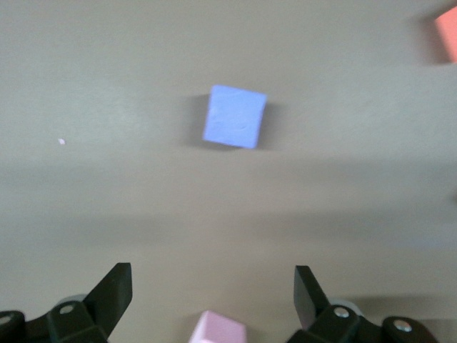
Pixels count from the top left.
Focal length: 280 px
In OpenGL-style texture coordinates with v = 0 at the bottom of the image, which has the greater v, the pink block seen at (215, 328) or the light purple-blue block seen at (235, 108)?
the light purple-blue block
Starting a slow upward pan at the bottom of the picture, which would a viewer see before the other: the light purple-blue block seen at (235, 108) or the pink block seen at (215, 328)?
the pink block
